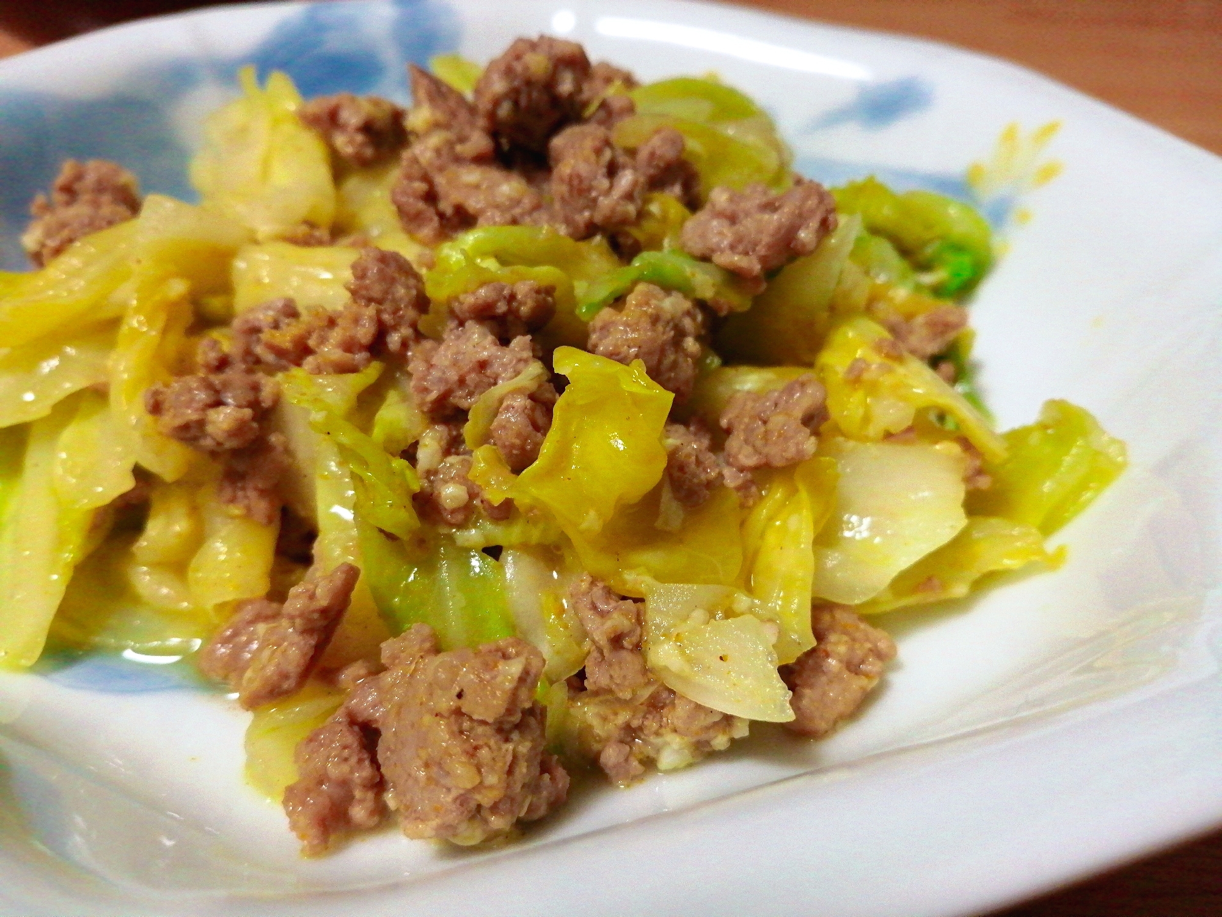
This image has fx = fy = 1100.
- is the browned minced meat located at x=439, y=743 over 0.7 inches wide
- Yes
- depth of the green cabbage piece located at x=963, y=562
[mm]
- Its depth is about 171 millimetres.
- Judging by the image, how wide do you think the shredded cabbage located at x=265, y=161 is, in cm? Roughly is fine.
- That'd be about 3 centimetres.
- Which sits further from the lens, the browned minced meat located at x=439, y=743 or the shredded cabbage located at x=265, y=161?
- The farther one is the shredded cabbage.
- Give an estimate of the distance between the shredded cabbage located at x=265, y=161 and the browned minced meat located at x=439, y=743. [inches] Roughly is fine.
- About 5 inches apart.
